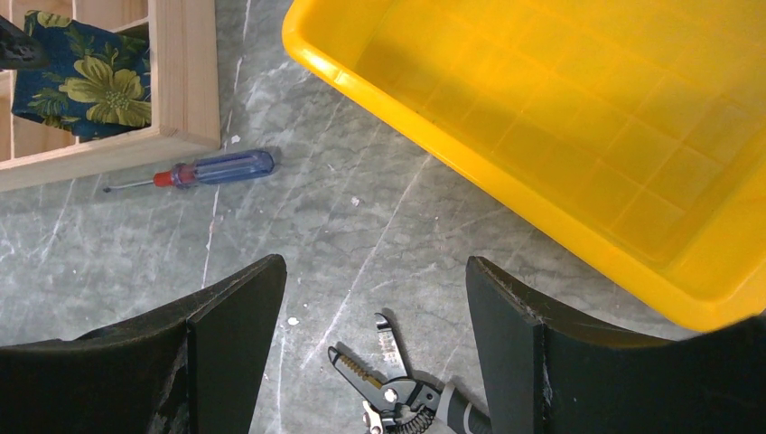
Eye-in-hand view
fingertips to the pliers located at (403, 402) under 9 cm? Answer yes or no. no
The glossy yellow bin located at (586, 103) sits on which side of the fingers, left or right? right
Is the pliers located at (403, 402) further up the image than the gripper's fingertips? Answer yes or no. no
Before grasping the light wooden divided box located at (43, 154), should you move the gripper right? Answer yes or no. no
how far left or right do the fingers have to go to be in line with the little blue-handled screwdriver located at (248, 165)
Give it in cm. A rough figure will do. 9 to the left
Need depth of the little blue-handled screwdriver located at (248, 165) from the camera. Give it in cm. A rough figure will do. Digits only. 27
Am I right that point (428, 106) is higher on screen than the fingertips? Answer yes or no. yes
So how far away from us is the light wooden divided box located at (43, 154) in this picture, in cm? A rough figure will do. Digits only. 29
